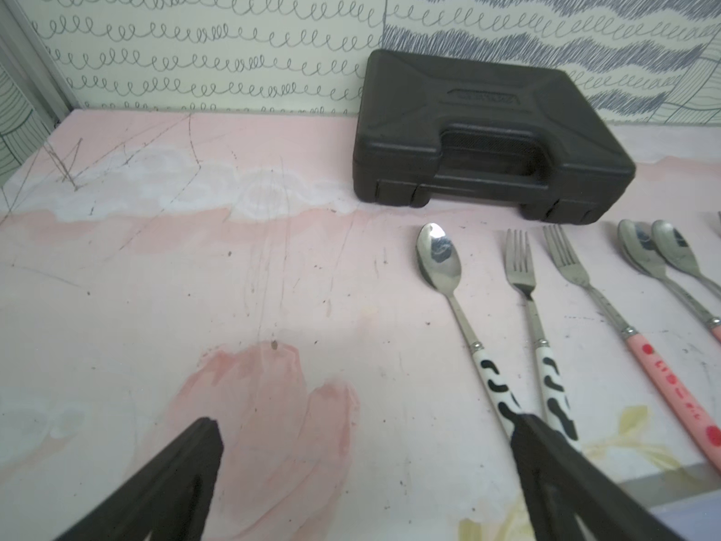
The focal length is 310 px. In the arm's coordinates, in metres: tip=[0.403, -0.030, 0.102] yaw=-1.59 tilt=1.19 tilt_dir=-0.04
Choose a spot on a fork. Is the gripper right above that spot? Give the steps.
Fork: pixel (700, 427)
Spot straight below the gripper: (360, 483)
Gap right in the image ≈ 0.206 m
Gap up in the image ≈ 0.025 m
Image right, in the arm's axes = (cos(yaw), sin(yaw)) = (cos(-1.59), sin(-1.59)) = (-0.019, -1.000)
Image up, in the arm's axes = (-sin(yaw), cos(yaw)) = (1.000, -0.019)
Move = gap right × image right + gap up × image up = 0.206 × (-0.019, -1.000) + 0.025 × (1.000, -0.019) = (0.021, -0.206) m
Goal = tip + move = (0.403, -0.030) + (0.021, -0.206) = (0.424, -0.236) m
Length of the move = √(0.021² + (-0.206)²) = 0.207 m
Lined up (within 0.02 m)? 0.207 ≥ 0.02, so no
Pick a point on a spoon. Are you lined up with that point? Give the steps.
Spoon: pixel (670, 241)
Spot straight below the gripper: (360, 483)
Gap right in the image ≈ 0.276 m
Gap up in the image ≈ 0.166 m
Image right, in the arm's axes = (cos(yaw), sin(yaw)) = (cos(-1.59), sin(-1.59)) = (-0.019, -1.000)
Image up, in the arm's axes = (-sin(yaw), cos(yaw)) = (1.000, -0.019)
Move = gap right × image right + gap up × image up = 0.276 × (-0.019, -1.000) + 0.166 × (1.000, -0.019) = (0.161, -0.279) m
Goal = tip + move = (0.403, -0.030) + (0.161, -0.279) = (0.564, -0.309) m
Length of the move = √(0.161² + (-0.279)²) = 0.322 m
Lined up (within 0.02 m)? 0.322 ≥ 0.02, so no
